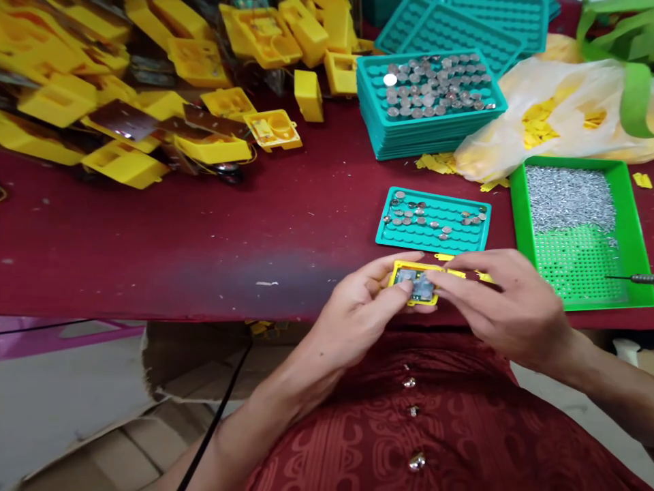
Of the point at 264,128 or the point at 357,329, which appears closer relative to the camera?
the point at 357,329

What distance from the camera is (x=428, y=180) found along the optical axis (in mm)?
256

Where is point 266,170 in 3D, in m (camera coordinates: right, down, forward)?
(-0.064, -0.116, 0.300)

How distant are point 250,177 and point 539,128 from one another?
39.1cm

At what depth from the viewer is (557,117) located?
0.208m

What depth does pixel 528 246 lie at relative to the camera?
7.35 inches

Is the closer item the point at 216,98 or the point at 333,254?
the point at 333,254

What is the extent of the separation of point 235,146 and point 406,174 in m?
0.181

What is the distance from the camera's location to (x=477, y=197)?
23.6 cm

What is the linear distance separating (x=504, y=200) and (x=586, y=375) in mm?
244

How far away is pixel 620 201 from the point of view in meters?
0.174

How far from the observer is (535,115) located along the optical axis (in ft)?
0.754

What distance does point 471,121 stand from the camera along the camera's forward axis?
191mm

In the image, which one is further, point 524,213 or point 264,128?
point 264,128

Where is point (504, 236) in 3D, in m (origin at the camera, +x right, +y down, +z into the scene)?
(0.217, -0.016, 0.220)

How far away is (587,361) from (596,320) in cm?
17.1

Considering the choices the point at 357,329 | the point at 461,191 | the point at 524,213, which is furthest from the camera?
the point at 461,191

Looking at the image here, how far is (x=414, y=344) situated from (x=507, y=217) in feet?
0.829

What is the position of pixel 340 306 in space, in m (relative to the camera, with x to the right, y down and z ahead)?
(0.011, 0.060, 0.167)

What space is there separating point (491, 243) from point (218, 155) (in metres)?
0.314

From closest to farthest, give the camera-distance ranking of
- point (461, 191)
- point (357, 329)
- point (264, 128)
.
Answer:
point (357, 329), point (461, 191), point (264, 128)

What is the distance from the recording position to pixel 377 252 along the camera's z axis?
25.4 centimetres

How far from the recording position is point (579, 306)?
0.576ft
